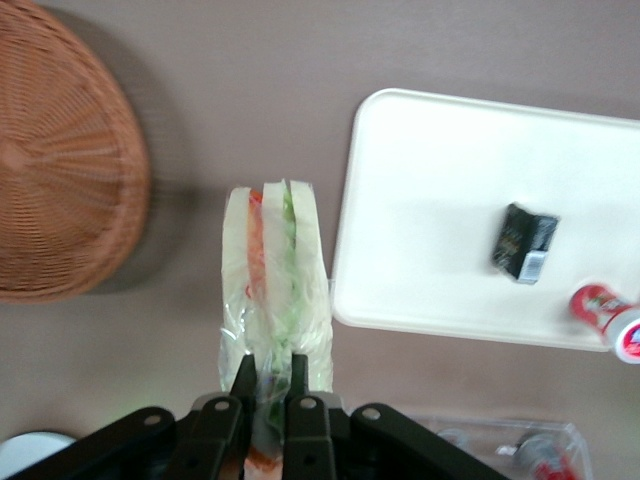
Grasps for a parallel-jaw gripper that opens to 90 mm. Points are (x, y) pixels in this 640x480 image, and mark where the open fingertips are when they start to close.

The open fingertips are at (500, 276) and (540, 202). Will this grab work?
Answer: Yes

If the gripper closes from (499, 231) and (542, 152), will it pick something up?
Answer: No

